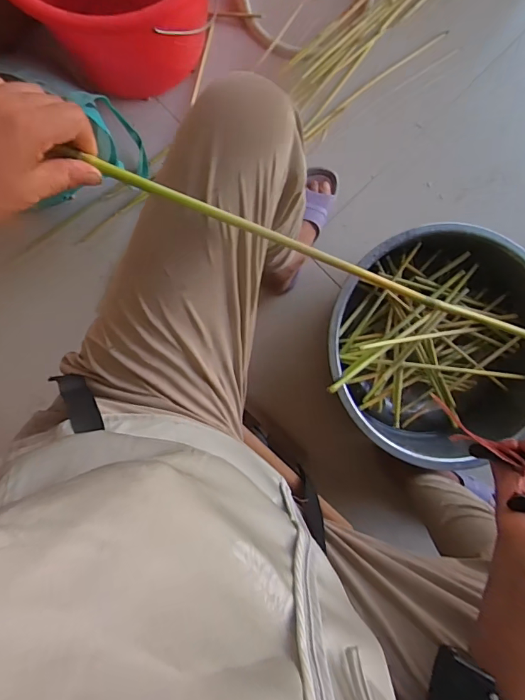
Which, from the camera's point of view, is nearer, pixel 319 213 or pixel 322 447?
pixel 319 213

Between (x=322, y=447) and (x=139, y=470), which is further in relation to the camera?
(x=322, y=447)

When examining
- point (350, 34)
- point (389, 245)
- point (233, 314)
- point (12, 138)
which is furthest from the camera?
point (350, 34)

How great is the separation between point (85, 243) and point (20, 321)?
19.5 cm

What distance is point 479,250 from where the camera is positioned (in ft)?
2.523

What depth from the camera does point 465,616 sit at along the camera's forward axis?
1.465 feet

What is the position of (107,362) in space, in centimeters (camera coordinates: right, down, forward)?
(-14.6, 0.9, 40.1)

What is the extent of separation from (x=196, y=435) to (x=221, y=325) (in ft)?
0.331

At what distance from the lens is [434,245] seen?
2.670 ft

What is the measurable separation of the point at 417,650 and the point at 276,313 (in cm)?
64.0

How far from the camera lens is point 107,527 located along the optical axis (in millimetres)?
209

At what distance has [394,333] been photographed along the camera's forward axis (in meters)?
0.802

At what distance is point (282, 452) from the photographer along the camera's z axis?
841 millimetres

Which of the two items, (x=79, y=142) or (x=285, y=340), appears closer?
(x=79, y=142)

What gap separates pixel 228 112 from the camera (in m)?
0.324

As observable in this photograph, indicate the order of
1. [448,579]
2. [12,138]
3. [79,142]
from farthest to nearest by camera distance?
[448,579] > [79,142] > [12,138]

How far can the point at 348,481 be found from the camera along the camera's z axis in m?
0.930

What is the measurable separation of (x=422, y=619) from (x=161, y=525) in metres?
0.336

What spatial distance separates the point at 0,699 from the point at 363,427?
64.3cm

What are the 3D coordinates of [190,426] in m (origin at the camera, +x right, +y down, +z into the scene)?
(-0.064, 0.063, 0.385)

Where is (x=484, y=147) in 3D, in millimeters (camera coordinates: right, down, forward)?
(743, -693, 1456)

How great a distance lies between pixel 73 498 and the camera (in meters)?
0.221

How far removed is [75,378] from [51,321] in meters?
0.489
